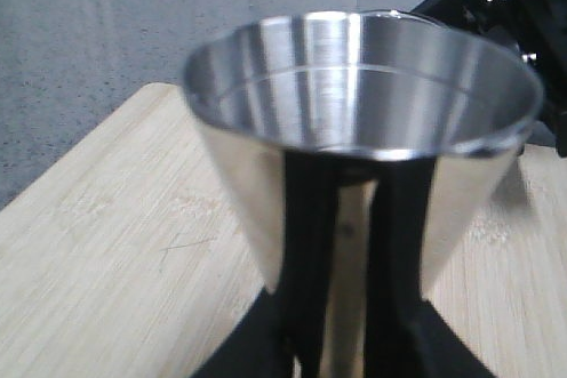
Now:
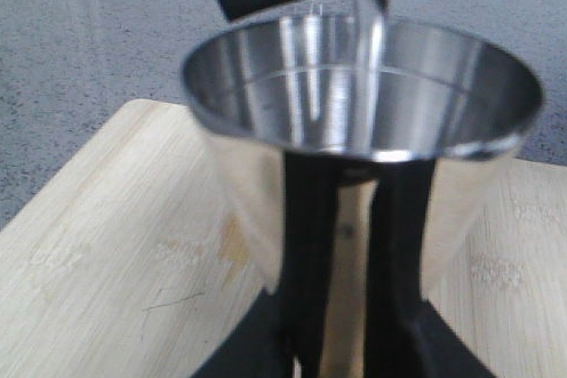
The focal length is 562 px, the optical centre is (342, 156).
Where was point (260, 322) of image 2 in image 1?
on the gripper
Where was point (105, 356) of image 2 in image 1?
[128, 284]
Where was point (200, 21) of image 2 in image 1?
[212, 23]
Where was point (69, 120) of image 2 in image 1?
[90, 103]
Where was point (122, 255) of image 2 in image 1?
[142, 206]
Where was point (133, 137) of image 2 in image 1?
[151, 113]
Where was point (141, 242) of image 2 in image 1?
[159, 197]
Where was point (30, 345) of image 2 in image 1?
[59, 273]
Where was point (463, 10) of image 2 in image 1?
hidden
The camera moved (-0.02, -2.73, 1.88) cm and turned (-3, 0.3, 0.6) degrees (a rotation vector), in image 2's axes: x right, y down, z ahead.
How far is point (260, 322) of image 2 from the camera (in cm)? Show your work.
Same point in image 1: it moves with the camera, so can't triangulate
Depth ≈ 9.1 cm
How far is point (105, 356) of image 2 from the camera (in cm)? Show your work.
Same point in image 1: (128, 284)
Lens distortion: small
With the camera's turn undone = (128, 284) rotated by (3, -0.3, -0.6) degrees = (128, 256)
Shift in y = 256 - 356 = -100 px
Pixels from centre = 256 - 156 = 100 px
Depth = (focal length · move down - pixels from centre · move ahead) / shift = (562 · (-2.73) - 100 · 1.88) / (-100) = (-1534.26 - 188) / (-100) = -1722.26 / (-100) = 17.2 cm
